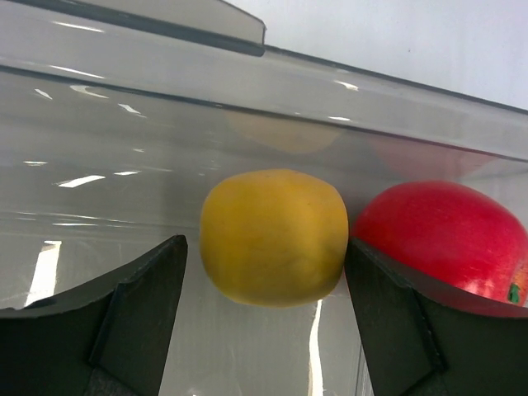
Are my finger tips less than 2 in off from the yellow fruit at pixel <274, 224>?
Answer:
Yep.
